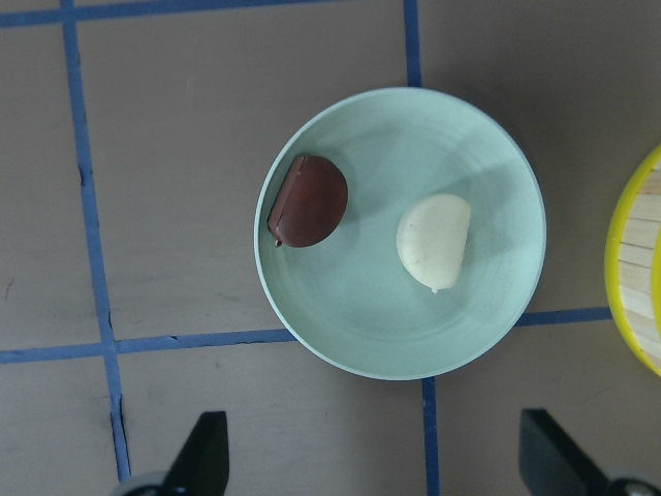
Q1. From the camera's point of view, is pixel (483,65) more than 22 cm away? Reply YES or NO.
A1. YES

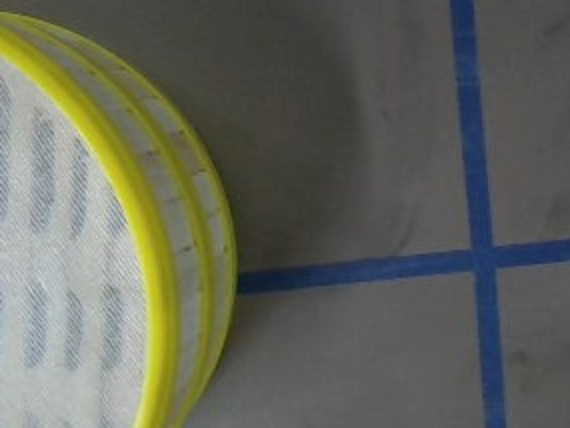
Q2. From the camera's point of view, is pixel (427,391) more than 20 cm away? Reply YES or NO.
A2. YES

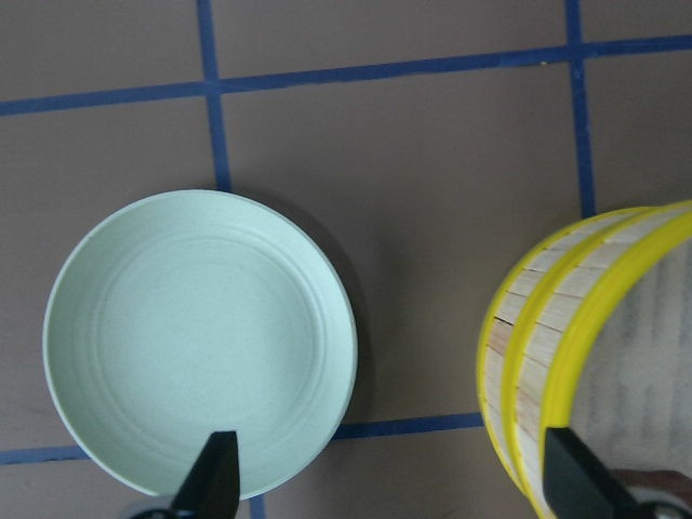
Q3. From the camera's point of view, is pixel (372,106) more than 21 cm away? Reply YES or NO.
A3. YES

